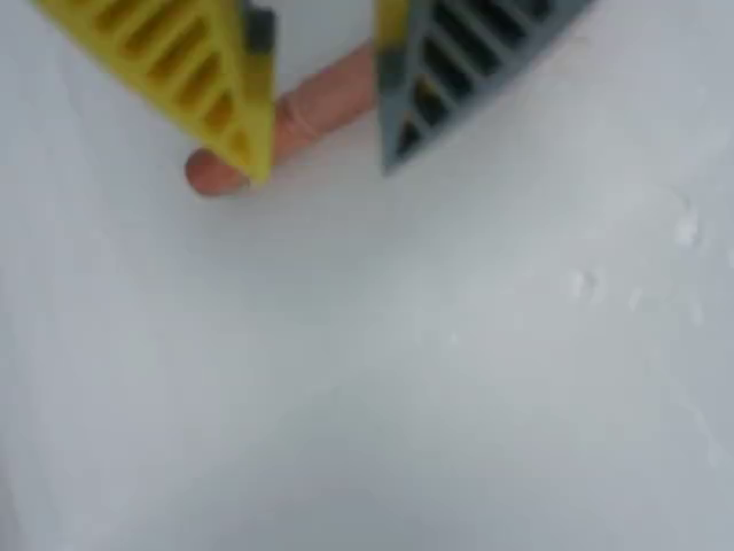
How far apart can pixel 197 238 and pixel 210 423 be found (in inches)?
2.47

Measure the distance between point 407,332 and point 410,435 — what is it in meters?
0.039

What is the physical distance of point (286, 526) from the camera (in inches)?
6.83

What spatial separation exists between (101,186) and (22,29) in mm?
61

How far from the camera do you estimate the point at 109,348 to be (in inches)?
6.50

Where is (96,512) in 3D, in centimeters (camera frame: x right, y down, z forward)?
(-8.0, 7.0, 15.4)

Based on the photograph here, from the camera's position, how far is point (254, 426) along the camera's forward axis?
0.582 feet

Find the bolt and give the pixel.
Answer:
(317, 109)

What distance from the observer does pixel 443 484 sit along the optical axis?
193 millimetres

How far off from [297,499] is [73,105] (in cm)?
15.4

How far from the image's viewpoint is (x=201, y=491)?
166mm

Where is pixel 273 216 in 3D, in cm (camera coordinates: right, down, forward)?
(-3.3, -2.2, 18.4)

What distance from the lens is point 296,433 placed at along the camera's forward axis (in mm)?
182

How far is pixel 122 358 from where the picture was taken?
16.6cm

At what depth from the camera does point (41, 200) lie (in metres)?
0.167
